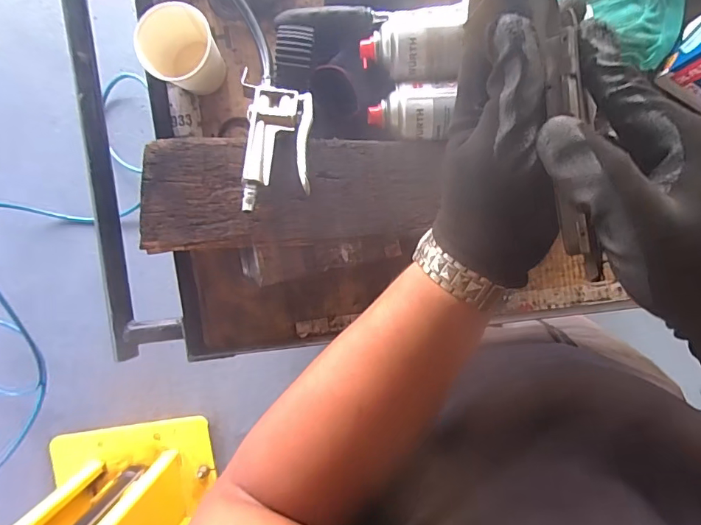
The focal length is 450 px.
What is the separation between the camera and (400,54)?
42.6 centimetres

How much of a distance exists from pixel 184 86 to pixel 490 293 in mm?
395

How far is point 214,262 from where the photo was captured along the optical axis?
51.1 cm

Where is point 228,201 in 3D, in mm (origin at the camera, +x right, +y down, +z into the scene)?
(-117, -59, 437)

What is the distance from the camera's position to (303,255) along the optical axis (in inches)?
18.95

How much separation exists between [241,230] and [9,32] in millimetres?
1328

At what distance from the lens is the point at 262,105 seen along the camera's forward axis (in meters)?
0.427

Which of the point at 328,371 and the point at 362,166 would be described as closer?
the point at 328,371

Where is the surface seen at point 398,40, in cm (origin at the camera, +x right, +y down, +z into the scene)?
(4.6, -21.2, 42.0)

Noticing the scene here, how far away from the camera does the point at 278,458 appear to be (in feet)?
0.909

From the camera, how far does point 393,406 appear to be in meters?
0.279

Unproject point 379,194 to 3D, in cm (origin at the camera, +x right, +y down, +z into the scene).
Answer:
(3.0, -6.8, 44.7)

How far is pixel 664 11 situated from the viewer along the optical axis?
465mm

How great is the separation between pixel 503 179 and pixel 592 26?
93 millimetres

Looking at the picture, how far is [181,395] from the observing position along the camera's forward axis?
4.321 feet

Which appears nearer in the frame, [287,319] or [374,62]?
[374,62]

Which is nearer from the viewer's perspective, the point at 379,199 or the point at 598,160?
the point at 598,160

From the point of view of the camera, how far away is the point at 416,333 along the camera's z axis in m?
0.261

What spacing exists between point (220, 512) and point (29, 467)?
1.491m

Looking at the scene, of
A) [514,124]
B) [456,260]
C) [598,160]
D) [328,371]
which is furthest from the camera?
[328,371]

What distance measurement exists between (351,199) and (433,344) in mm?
220

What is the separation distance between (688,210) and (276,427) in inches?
9.92

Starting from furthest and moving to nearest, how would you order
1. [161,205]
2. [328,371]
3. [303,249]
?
1. [303,249]
2. [161,205]
3. [328,371]
